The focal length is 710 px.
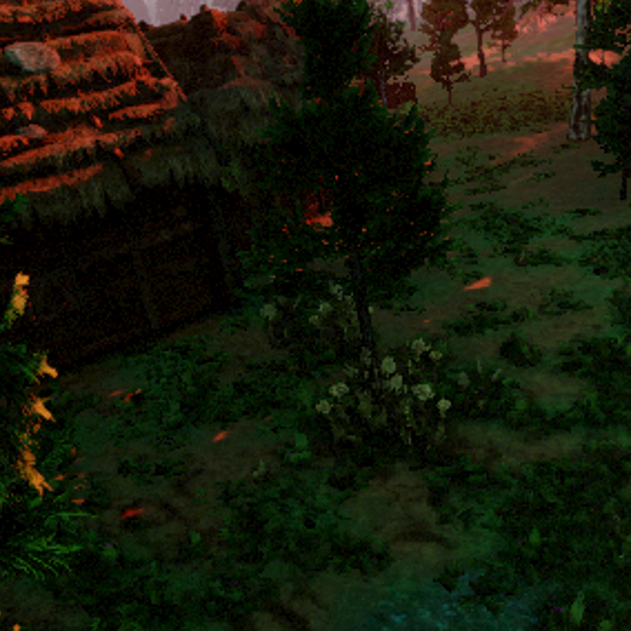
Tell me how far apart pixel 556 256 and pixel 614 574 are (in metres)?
10.7

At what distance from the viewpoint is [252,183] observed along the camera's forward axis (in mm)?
20631

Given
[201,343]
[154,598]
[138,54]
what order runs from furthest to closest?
[138,54] → [201,343] → [154,598]

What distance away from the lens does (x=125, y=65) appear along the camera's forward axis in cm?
1540

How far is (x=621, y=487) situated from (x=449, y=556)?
2.34 m

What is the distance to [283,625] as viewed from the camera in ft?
23.7

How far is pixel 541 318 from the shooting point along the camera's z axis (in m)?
14.2

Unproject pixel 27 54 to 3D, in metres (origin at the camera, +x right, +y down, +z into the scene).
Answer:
(-5.88, -5.23, 14.49)

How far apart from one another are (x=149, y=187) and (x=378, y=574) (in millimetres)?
9499

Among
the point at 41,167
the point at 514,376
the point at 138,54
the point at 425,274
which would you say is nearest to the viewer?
the point at 514,376

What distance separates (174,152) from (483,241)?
864cm

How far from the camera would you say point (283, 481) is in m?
9.93

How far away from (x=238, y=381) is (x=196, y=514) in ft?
13.7

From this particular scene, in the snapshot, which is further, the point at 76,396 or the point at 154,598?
the point at 76,396

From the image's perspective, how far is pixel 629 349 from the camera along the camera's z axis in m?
11.6

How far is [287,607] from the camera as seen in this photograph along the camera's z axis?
294 inches

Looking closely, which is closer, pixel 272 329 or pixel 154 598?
pixel 154 598

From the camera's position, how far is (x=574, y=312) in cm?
1417

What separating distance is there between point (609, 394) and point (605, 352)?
1138 mm

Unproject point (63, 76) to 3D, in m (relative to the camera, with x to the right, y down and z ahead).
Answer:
(-5.22, -4.83, 14.66)

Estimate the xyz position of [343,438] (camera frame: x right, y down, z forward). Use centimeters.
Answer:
(38, 187, 1055)

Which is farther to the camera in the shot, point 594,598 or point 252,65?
point 252,65
